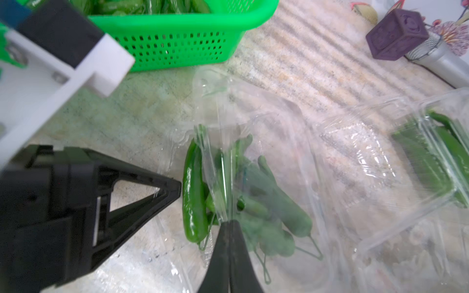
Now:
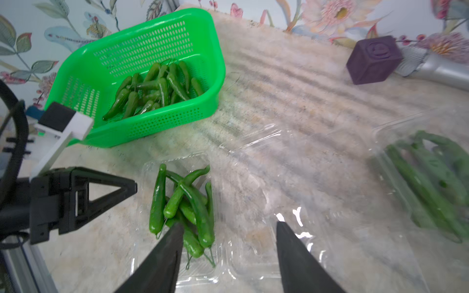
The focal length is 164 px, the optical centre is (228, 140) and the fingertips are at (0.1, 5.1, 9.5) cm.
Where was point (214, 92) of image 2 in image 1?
[261, 18]
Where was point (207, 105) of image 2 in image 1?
[235, 38]
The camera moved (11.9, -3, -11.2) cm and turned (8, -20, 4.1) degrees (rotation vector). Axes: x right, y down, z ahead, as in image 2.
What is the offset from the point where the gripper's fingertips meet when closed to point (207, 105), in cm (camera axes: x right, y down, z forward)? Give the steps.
Same point in image 1: (235, 38)
Lens distortion: small
Without the rotation = (235, 38) rotated by (-8, 20, -4.1) degrees = (286, 60)
Disparity in x = 286 - 207 = 79 px
Pixels from centre = 286 - 228 = 58 px
Depth = (focal length · move right - pixels from centre · move ahead) / disparity = (164 · 11.9 - 58 · (-11.2)) / 79 = (1951.6 - (-649.6)) / 79 = 2601.2 / 79 = 32.9 cm
Right of the camera ≈ -4.2 cm
Down from the camera ≈ -6.6 cm
Offset = (right, down, depth) - fingertips = (-4.2, -6.6, 32.9) - (0.1, 5.1, 9.5) = (-4.3, -11.7, 23.4) cm
Is that point where the fingertips would close? no
